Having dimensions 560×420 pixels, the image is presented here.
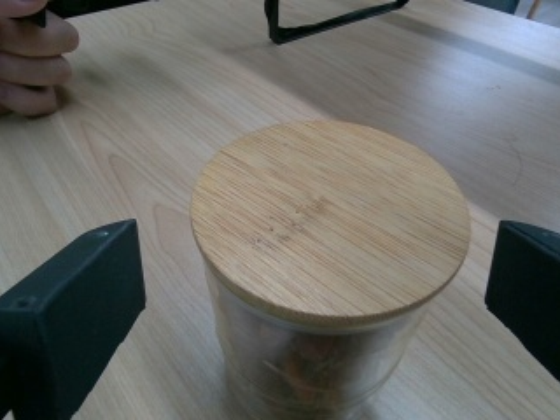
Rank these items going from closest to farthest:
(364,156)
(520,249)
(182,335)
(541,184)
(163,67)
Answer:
(520,249), (364,156), (182,335), (541,184), (163,67)

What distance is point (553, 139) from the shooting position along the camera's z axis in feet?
0.912

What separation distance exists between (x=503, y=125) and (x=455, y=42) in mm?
171

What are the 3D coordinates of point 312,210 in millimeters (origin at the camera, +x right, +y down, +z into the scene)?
(9, 0, 106)

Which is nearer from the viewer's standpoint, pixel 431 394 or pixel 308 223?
pixel 308 223

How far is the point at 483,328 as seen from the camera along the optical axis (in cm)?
17.1

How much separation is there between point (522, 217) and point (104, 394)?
234 mm

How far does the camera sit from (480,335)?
0.169 m

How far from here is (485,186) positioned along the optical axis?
0.792 ft

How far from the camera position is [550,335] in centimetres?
7.7

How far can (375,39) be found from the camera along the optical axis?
1.400ft

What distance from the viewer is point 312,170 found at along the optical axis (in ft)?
0.387

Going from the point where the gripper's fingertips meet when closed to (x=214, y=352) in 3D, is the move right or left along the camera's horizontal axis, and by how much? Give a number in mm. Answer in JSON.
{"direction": "left", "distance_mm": 38}

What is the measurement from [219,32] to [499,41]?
0.315m

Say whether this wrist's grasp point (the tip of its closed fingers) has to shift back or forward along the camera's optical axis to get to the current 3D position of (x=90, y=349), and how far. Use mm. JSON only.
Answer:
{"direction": "back", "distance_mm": 43}

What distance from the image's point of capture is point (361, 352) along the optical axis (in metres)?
0.096

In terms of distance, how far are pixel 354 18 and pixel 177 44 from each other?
21.7 centimetres

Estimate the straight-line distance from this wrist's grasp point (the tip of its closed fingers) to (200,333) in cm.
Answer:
8.8

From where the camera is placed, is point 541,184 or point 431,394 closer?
point 431,394

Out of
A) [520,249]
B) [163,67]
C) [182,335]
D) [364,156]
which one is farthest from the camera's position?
[163,67]

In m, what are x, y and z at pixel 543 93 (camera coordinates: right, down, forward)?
(0.231, -0.102, 0.329)

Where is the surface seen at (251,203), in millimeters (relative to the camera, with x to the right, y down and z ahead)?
(-8, -2, 108)

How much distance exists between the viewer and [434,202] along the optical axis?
10.7cm

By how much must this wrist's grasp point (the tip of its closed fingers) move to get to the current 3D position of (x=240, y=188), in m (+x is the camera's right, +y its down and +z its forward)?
(-0.021, -0.013, 0.000)

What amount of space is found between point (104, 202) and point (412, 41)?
1.200 feet

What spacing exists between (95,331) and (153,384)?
0.321 ft

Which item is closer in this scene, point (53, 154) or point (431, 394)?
point (431, 394)
